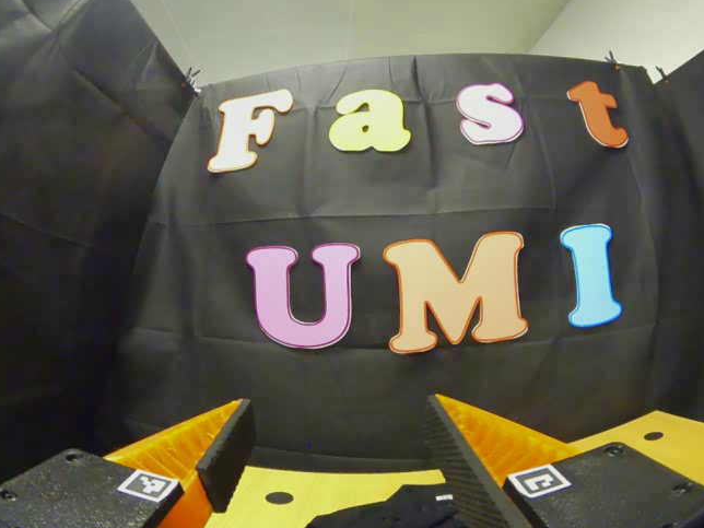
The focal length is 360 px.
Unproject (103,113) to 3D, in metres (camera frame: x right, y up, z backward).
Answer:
(-0.614, 0.408, -0.610)

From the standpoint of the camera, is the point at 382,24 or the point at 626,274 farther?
the point at 382,24

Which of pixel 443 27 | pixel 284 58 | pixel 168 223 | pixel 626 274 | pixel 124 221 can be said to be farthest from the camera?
pixel 284 58

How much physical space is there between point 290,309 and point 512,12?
94.08 inches

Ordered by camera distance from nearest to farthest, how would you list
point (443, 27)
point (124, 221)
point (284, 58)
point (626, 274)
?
1. point (626, 274)
2. point (124, 221)
3. point (443, 27)
4. point (284, 58)

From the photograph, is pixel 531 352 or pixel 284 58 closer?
pixel 531 352

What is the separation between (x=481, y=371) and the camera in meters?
0.743

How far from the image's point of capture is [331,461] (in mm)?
756

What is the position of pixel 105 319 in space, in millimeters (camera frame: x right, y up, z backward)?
(-629, -180, -718)

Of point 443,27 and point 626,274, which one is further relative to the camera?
point 443,27

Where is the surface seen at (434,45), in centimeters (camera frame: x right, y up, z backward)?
(63.1, 179.3, -200.3)

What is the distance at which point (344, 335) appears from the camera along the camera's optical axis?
32.15 inches

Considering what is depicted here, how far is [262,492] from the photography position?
1.757 feet

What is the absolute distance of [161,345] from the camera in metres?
0.859

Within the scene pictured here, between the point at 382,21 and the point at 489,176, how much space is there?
1.935 metres

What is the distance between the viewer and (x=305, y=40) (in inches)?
80.99

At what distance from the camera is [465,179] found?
82.2cm

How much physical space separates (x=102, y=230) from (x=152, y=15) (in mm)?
2209

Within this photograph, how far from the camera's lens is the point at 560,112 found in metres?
0.790

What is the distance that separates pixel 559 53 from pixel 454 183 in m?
1.894

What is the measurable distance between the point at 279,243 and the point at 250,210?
150 mm

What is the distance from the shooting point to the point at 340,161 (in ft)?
2.989

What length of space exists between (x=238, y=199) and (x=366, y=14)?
1948 mm
